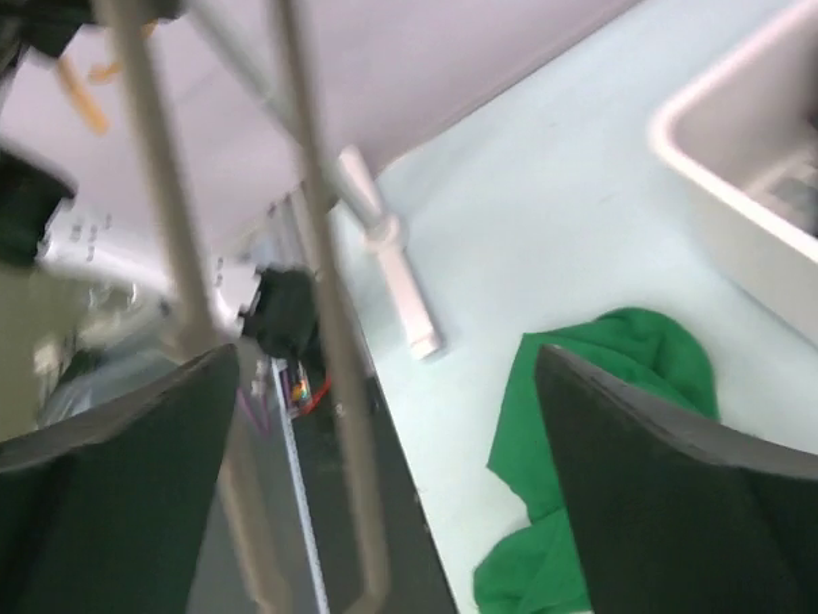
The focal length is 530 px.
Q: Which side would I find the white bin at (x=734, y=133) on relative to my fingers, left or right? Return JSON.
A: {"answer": "right"}
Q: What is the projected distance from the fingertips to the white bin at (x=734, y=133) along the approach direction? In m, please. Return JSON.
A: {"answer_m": 0.287}
